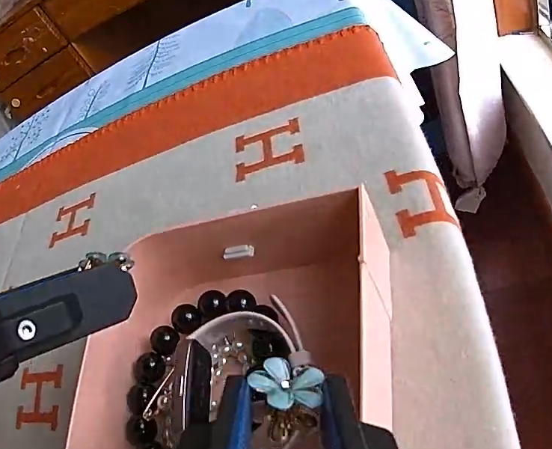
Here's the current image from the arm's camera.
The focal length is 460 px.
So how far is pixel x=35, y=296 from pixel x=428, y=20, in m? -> 0.708 meters
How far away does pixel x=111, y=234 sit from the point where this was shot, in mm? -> 310 millimeters
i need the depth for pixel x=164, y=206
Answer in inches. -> 11.9 inches
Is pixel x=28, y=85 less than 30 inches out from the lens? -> No
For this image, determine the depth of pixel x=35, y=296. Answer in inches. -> 4.4 inches
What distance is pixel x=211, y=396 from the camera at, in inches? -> 7.6 inches
